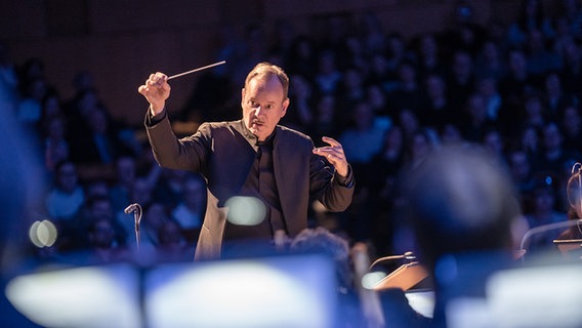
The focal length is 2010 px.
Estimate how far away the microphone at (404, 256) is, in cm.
721.9
